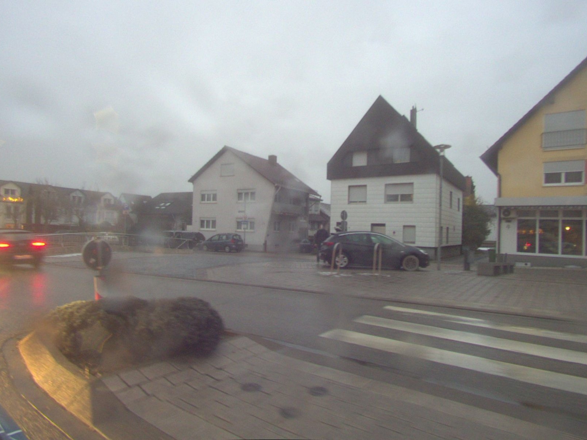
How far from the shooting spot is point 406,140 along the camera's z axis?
93.8 ft

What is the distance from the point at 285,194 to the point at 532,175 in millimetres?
21479

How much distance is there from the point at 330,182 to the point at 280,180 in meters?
6.88

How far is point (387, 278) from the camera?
36.8 feet

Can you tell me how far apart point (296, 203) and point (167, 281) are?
30466mm

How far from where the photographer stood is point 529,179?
23123mm

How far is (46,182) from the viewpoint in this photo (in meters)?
56.0

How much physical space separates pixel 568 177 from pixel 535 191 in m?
2.34

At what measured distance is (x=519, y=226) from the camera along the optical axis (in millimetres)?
23379

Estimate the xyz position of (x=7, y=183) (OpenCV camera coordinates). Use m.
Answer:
(-47.15, -5.81, 57.97)

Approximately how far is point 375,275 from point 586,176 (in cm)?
1742

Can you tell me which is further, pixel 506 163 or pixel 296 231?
pixel 296 231

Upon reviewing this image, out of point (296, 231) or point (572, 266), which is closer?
point (572, 266)

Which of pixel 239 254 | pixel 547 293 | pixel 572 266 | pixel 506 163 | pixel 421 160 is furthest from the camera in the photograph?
pixel 239 254

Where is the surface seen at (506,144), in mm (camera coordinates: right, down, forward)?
(13406, -4646, 23825)

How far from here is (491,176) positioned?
79.5 ft

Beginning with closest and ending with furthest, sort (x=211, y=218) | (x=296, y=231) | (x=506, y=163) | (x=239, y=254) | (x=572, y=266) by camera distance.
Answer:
1. (x=572, y=266)
2. (x=506, y=163)
3. (x=239, y=254)
4. (x=211, y=218)
5. (x=296, y=231)

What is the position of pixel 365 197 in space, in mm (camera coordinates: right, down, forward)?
(5901, -1796, 30459)

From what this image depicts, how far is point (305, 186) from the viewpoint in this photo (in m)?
43.2

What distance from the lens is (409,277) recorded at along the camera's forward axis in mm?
11573

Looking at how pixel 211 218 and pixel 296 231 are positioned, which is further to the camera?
pixel 296 231

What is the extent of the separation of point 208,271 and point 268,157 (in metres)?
30.8

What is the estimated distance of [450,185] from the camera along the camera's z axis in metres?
32.0
